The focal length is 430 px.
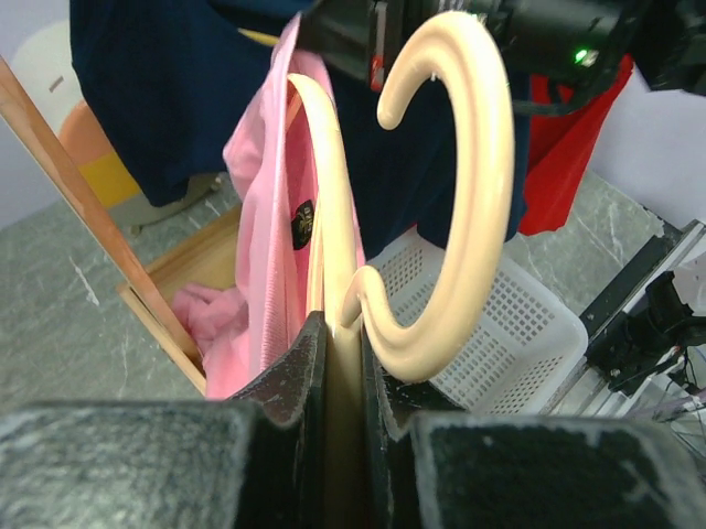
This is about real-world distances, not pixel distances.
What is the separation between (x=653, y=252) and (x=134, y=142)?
0.822 metres

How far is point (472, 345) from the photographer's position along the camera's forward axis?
620mm

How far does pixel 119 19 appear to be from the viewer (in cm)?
40.1

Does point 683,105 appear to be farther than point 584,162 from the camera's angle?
Yes

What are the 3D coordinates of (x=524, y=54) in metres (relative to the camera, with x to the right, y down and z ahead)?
(0.091, -0.112, 0.225)

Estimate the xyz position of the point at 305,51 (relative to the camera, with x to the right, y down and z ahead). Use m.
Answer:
(-0.034, -0.156, 0.309)

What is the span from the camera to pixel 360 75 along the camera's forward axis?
0.951 ft

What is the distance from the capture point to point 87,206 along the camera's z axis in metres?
0.309

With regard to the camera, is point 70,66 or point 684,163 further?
point 684,163

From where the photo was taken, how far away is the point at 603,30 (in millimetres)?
204

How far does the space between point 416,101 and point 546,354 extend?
39.5 cm

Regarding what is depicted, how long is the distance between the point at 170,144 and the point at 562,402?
0.612 metres

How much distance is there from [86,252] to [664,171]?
993mm

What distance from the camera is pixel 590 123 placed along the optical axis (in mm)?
421

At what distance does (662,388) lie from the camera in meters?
0.626

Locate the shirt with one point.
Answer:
(270, 243)

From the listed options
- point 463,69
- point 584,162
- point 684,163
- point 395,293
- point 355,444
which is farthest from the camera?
point 684,163

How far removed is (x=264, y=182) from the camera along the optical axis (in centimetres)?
23.2
